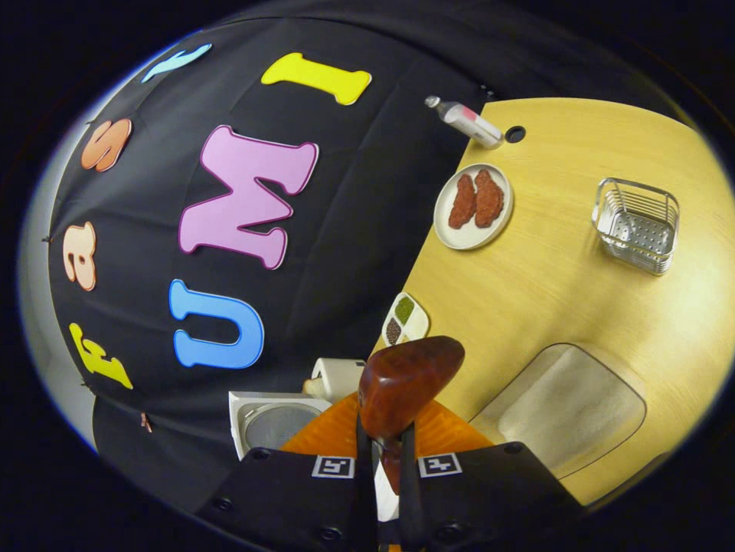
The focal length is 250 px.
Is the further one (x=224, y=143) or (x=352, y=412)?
(x=224, y=143)

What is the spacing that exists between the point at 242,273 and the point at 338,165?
395 millimetres

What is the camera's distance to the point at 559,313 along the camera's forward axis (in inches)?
10.41

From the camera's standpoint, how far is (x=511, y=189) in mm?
365

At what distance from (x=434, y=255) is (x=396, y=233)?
16.4cm

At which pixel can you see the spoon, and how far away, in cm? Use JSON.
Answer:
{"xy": [408, 376], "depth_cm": 8.0}

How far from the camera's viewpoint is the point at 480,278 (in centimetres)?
41.9

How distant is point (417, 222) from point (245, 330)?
0.60 meters

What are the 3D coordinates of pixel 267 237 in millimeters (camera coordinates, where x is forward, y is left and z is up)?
(574, 251, 110)

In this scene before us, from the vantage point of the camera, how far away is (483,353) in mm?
371

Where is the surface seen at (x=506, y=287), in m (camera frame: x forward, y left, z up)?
(0.363, -0.231, -0.020)

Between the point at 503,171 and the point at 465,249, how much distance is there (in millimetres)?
205

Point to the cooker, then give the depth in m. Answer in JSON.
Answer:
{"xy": [274, 418], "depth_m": 0.368}

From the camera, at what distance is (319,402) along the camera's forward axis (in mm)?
403

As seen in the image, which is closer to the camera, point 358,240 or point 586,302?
point 586,302

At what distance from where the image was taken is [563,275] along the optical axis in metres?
0.27

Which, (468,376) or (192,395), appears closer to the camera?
(468,376)

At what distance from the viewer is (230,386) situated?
0.61 m

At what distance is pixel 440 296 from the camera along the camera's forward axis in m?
0.51
